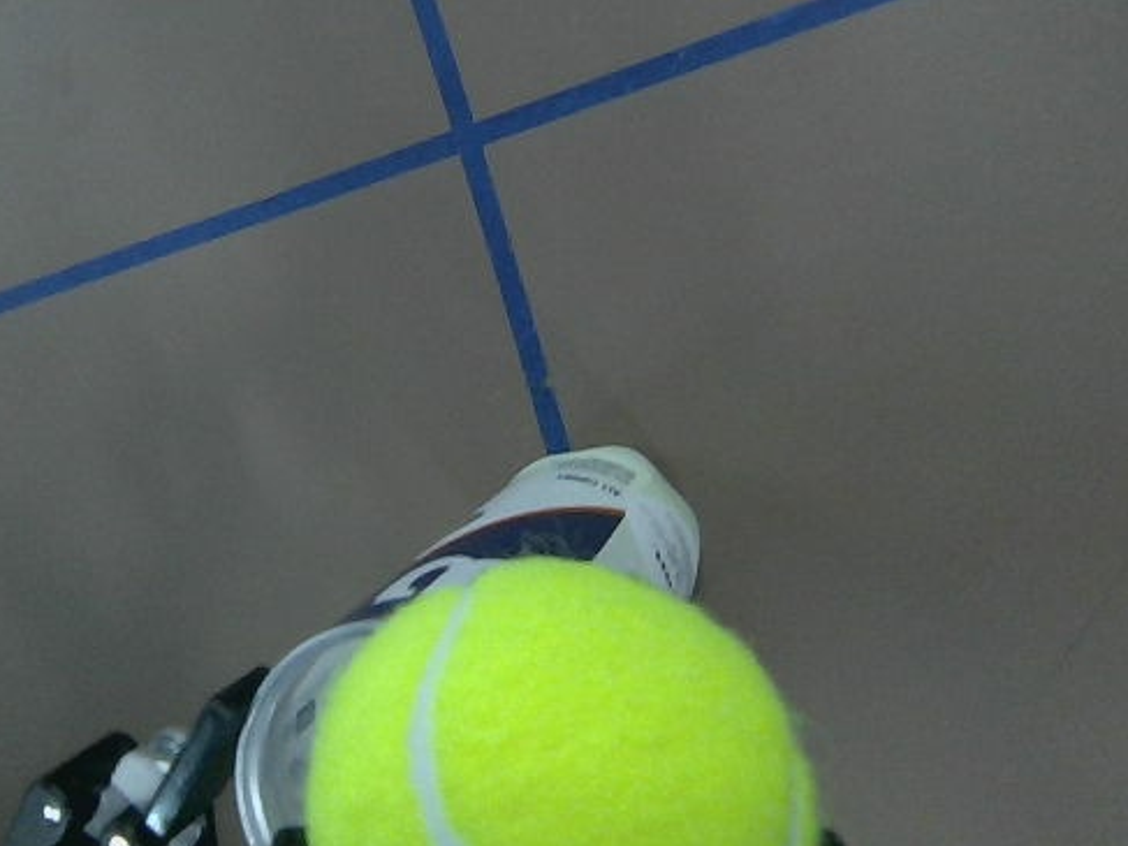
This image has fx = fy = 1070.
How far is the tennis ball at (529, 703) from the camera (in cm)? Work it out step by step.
Physical size ~ 6.1 cm
Opposite edges: (327, 703), (781, 703)
Apparent size = 781 - 327 = 454 px
Depth = focal length * physical size / apparent size = 1070 * 6.1 / 454 = 14.4 cm
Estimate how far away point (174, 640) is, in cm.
48.9
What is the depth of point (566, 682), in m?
0.134
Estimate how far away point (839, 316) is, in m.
0.382
